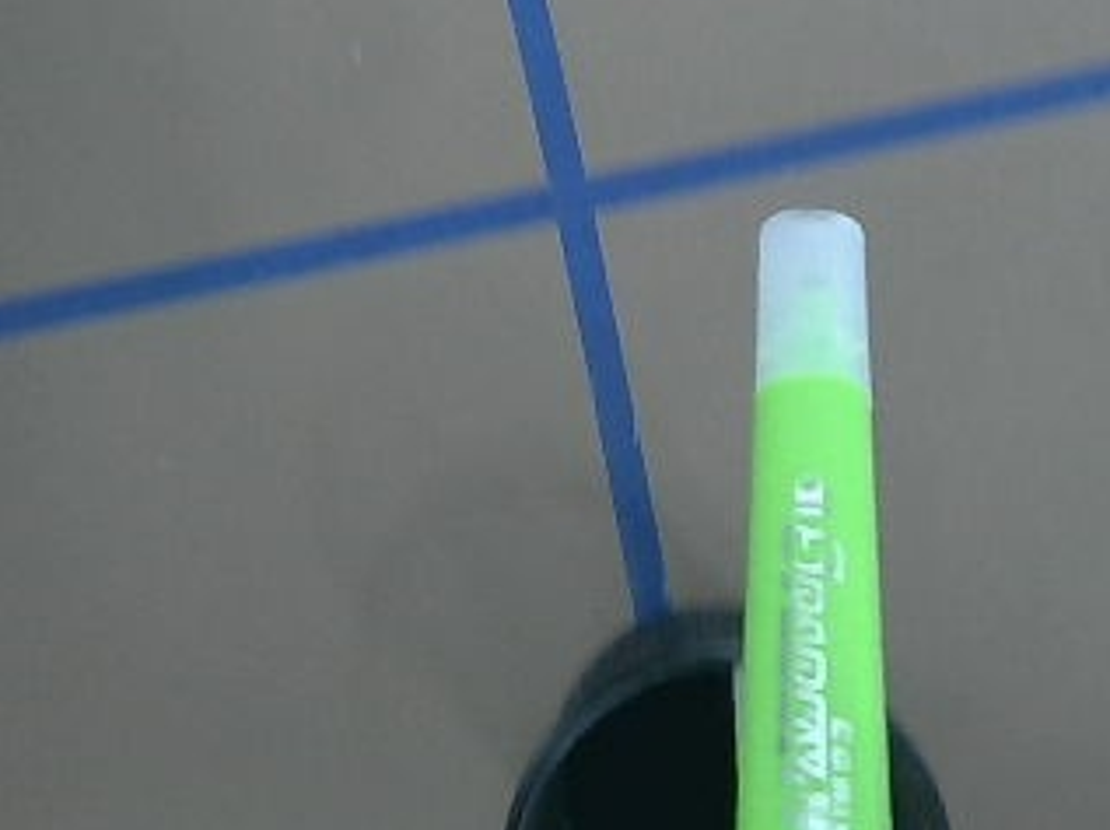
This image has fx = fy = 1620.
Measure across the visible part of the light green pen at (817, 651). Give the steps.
Actual span ≈ 1.6 cm
Opposite edges: (744, 651), (880, 651)
Span in pixels = 880 - 744 = 136 px
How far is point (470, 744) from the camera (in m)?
0.416
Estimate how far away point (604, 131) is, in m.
0.431
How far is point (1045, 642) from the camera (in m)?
0.419
